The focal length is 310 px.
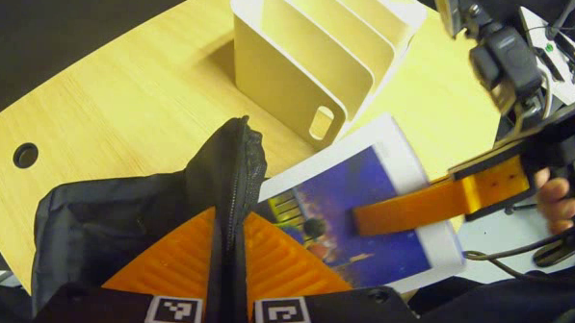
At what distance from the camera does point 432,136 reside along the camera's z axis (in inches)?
22.36

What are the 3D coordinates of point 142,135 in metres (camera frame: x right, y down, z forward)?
(-0.237, -0.043, 0.464)

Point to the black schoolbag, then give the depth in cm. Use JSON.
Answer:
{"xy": [106, 223], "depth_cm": 32.8}

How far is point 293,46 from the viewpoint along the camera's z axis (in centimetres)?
46.1

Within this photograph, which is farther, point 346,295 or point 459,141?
point 459,141

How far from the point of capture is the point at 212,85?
529 millimetres

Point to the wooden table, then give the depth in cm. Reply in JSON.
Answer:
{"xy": [116, 98], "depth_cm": 48.1}

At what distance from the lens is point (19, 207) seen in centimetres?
36.4

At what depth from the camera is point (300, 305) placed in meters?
0.079

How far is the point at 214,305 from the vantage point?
0.082 meters

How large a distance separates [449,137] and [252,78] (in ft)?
1.375

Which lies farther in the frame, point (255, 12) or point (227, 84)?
point (227, 84)

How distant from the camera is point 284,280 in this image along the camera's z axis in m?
0.098

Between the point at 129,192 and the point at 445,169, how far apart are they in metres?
0.533

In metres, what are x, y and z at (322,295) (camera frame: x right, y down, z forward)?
(0.012, 0.046, 0.083)

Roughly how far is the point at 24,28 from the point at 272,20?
425 millimetres

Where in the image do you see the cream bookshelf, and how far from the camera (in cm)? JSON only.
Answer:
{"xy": [318, 40], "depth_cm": 42.1}

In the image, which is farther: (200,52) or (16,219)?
(200,52)

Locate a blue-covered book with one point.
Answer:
(341, 217)

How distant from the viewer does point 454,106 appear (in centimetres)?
60.7

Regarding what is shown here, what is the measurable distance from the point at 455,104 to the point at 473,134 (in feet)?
0.286
